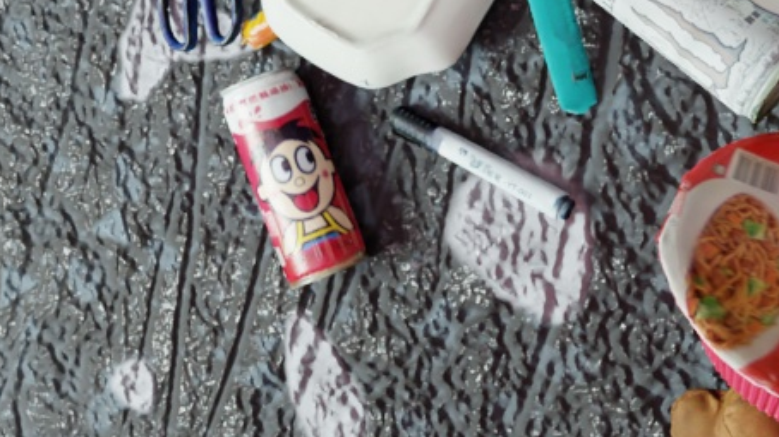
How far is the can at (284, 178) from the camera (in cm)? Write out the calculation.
Opposite edges: (256, 76), (330, 275)
Physical size across the view ~ 13.5 cm
Size in the image = sqrt((330 - 256)**2 + (275 - 76)**2) = 212 px
Focal length ~ 1570 px
Distance = focal length * physical size / size in the image = 1570 * 13.5 / 212 = 100.0 cm
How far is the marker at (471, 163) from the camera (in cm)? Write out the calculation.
Opposite edges: (390, 115), (572, 211)
Physical size across the view ~ 12.8 cm
Size in the image = sqrt((572 - 390)**2 + (211 - 115)**2) = 206 px
Distance = focal length * physical size / size in the image = 1570 * 12.8 / 206 = 97.6 cm
